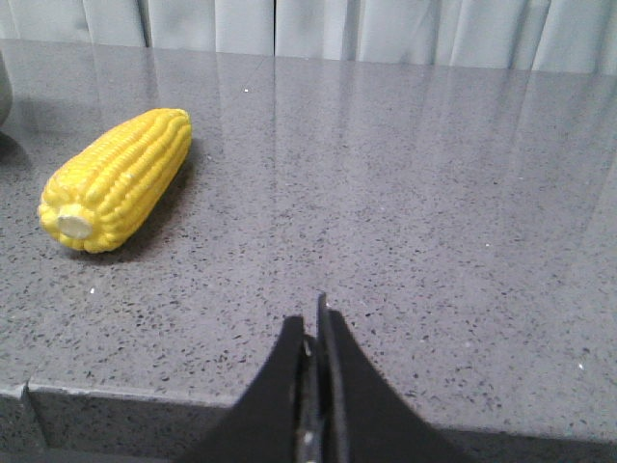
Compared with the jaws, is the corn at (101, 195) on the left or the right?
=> left
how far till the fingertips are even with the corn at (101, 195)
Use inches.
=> 5.2 in
